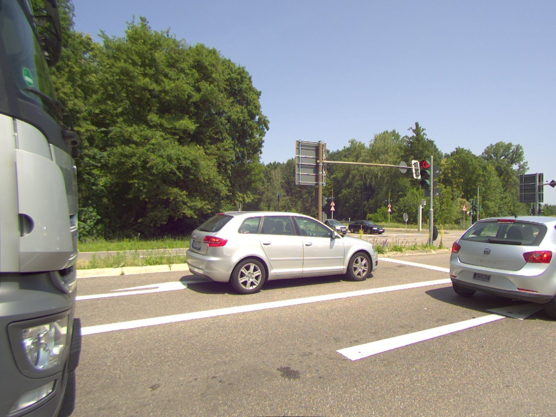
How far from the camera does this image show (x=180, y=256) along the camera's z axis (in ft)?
27.8

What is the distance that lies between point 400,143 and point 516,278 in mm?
75047

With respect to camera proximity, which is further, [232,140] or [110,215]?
[232,140]

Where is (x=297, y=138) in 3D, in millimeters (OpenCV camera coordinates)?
(1370, -4587, 23327)

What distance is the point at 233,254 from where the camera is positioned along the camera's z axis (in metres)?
5.90

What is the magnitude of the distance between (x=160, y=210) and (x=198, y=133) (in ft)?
22.1

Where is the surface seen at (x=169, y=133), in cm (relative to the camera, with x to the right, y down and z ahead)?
(-673, -448, 2151)

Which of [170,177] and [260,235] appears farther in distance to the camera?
[170,177]

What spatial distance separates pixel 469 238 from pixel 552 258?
3.61 feet

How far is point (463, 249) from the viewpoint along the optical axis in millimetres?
5587

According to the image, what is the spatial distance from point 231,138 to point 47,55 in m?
26.8

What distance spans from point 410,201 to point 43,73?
64518 mm

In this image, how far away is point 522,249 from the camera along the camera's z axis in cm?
486

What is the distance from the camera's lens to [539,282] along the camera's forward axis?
4.70m

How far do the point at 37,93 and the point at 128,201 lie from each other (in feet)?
95.8

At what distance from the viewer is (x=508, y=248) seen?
497 centimetres

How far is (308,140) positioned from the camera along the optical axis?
2349cm

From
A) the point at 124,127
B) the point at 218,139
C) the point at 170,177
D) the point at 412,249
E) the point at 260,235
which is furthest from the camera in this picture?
the point at 218,139

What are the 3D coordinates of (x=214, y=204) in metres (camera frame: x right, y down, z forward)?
(-5.41, -0.33, 29.28)

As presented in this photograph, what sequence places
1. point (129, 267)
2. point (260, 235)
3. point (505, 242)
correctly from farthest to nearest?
1. point (129, 267)
2. point (260, 235)
3. point (505, 242)

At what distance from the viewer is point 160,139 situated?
20592mm

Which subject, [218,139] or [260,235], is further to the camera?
[218,139]

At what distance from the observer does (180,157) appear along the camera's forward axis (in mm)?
21013
